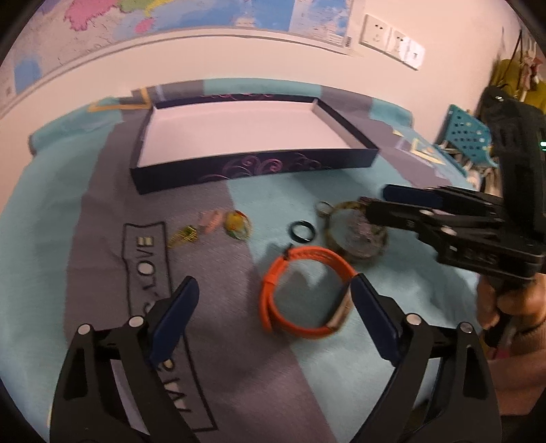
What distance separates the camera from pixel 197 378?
93mm

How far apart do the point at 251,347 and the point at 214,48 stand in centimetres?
44.2

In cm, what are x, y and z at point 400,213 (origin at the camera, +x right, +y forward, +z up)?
(8.6, 12.5, 0.4)

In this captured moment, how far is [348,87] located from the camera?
0.43 metres

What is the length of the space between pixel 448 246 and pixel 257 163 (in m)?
0.18

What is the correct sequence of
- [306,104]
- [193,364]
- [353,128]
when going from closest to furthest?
[193,364] < [353,128] < [306,104]

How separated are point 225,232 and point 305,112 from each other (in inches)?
12.02

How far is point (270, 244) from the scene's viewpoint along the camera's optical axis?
16.6cm

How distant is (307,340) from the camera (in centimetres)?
12.0

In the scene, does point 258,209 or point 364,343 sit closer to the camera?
point 364,343

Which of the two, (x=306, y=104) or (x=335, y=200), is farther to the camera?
(x=306, y=104)

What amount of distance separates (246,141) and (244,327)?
217mm

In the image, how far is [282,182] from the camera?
0.22 metres

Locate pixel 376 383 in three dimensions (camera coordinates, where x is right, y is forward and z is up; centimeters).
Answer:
(7.0, 9.9, -11.4)

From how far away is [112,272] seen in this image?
0.12 m

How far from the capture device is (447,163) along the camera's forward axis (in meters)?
0.38

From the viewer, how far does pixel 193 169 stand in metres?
0.18
